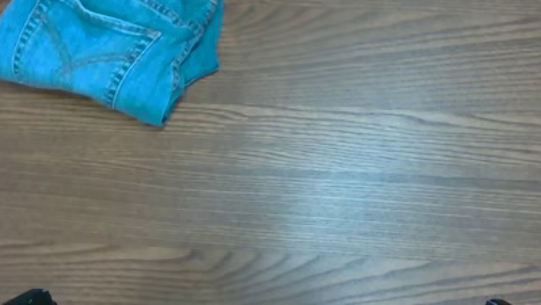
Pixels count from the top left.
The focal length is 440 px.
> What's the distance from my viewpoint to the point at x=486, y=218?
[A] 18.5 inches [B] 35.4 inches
A
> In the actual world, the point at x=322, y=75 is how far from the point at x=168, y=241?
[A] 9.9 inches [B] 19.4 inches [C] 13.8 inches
A
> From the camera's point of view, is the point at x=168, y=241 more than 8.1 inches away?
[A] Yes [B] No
A
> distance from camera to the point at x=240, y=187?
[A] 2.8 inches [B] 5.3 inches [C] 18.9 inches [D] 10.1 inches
C
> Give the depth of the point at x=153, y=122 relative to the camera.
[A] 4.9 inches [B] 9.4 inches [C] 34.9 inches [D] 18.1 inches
D
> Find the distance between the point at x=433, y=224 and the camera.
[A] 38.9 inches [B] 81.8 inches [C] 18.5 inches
C
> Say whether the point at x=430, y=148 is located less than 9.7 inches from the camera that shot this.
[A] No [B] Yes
A
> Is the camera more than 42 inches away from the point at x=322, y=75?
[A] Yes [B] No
B
